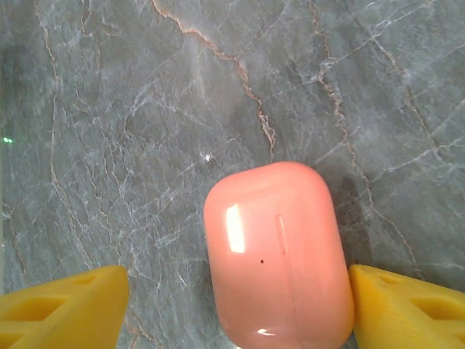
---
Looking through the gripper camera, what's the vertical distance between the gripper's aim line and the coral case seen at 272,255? 1.5 cm up
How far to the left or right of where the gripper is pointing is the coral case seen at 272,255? 1.0 cm right
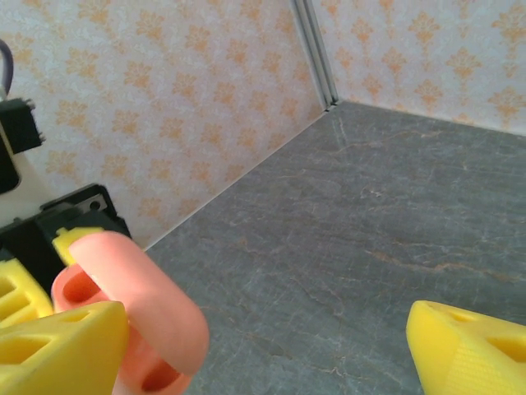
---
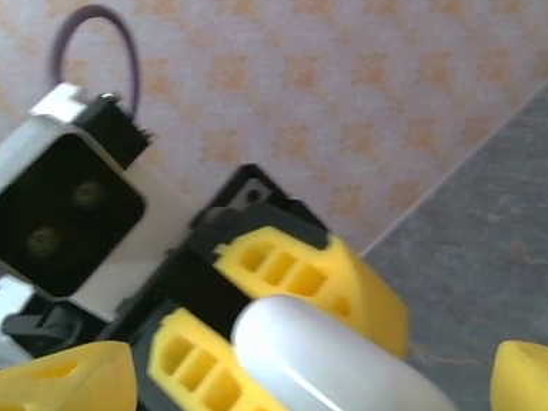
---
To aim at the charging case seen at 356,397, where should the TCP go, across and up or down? 0.8 cm right, then 1.5 cm down
